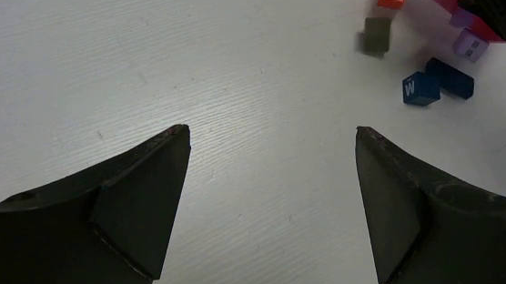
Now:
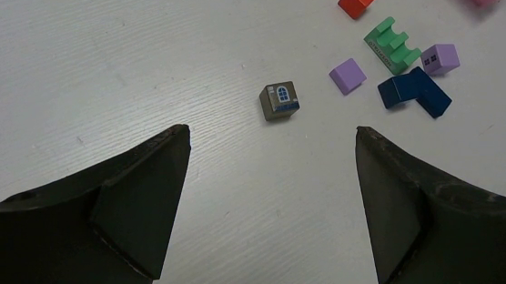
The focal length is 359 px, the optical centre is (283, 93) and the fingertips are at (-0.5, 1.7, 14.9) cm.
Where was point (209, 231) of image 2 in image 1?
[221, 233]
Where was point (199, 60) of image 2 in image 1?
[219, 62]
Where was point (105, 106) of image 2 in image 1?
[125, 102]
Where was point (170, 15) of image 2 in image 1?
[193, 17]
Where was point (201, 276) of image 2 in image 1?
[210, 277]
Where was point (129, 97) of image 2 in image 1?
[150, 96]
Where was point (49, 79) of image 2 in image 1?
[74, 74]
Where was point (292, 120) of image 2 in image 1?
[308, 126]
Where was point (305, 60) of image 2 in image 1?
[323, 67]
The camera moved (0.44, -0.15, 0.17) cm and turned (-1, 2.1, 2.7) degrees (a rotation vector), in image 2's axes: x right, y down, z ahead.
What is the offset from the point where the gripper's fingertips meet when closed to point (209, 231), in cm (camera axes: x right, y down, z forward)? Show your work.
Same point in image 1: (221, 233)
Lens distortion: small
With the camera's turn undone = (221, 233) rotated by (1, -2.1, -2.7) degrees = (214, 230)
Disparity in x = 214 - 209 = 5 px, too small to triangulate
Depth ≈ 31.8 cm
Right of the camera = (x - centre x) · depth / focal length = (209 - 283) · 31.8 / 359 = -6.6 cm
Down from the camera = (y - centre y) · depth / focal length = (231 - 93) · 31.8 / 359 = 12.2 cm
Offset = (right, down, depth) - fingertips = (-6.6, 12.2, 31.8) - (-0.5, 1.7, 14.9) = (-6.1, 10.5, 16.9) cm
Between the fingers? no
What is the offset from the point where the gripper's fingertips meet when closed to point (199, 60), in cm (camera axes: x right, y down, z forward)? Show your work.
Same point in image 1: (219, 62)
Lens distortion: small
With the camera's turn undone = (219, 62) rotated by (1, -2.1, -2.7) degrees = (204, 59)
Disparity in x = 204 - 199 = 5 px, too small to triangulate
Depth ≈ 36.7 cm
Right of the camera = (x - centre x) · depth / focal length = (199 - 283) · 36.7 / 359 = -8.6 cm
Down from the camera = (y - centre y) · depth / focal length = (60 - 93) · 36.7 / 359 = -3.4 cm
Offset = (right, down, depth) - fingertips = (-8.6, -3.4, 36.7) - (-0.5, 1.7, 14.9) = (-8.1, -5.1, 21.8) cm
Between the fingers? no
